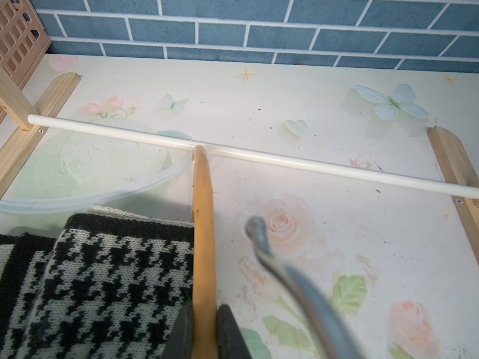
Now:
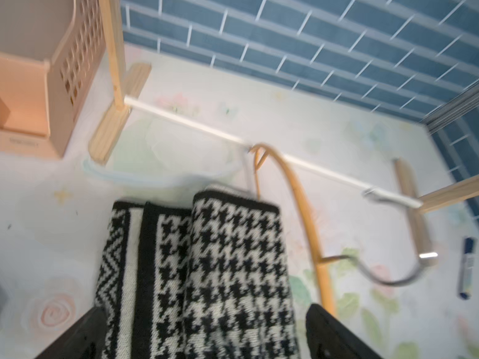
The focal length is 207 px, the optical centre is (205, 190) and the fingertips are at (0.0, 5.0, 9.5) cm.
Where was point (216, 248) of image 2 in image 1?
[63, 306]
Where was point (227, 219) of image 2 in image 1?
[101, 256]
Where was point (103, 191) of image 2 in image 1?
out of view
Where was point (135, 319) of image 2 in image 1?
out of view
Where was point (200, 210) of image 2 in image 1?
[56, 247]
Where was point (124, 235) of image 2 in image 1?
out of view
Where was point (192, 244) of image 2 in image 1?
[37, 296]
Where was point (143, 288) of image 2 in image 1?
out of view
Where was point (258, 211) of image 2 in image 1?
[162, 239]
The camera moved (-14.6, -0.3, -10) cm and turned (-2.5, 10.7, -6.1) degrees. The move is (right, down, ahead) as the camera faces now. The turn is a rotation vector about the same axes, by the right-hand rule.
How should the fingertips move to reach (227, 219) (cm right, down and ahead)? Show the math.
Same point in image 1: (101, 256)
Lens distortion: small
Corrected for the turn = (101, 256) rotated by (2.5, -10.7, 6.1) degrees = (42, 239)
Shift in x = 42 − 227 = -185 px
Pixels from centre = 42 − 205 = -163 px
Depth = (focal length × move right − pixels from centre × move ahead) ÷ shift = (207 × (-14.6) − (-163) × (-10)) ÷ (-185) = (-3022.2 − 1630) ÷ (-185) = -4652.2 ÷ (-185) = 25.1 cm
Right of the camera ≈ 2.8 cm
Down from the camera ≈ 3.2 cm
Offset = (right, down, depth) − fingertips = (2.8, 3.2, 25.1) − (0.0, 5.0, 9.5) = (2.8, -1.8, 15.6) cm
Would the fingertips close on that exact spot? no
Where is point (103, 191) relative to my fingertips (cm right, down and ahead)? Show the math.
Same point in image 1: out of view, so can't triangulate
Estimated depth ≈ 28.9 cm
Right of the camera = (x − centre x) × depth ÷ focal length = (103 − 205) × 28.9 ÷ 207 = -14.2 cm
Down from the camera = (y − centre y) × depth ÷ focal length = (191 − 190) × 28.9 ÷ 207 = 0.1 cm
Offset = (right, down, depth) − fingertips = (-14.2, 0.1, 28.9) − (0.0, 5.0, 9.5) = (-14.2, -4.9, 19.4) cm
Would the fingertips close on that exact spot? no
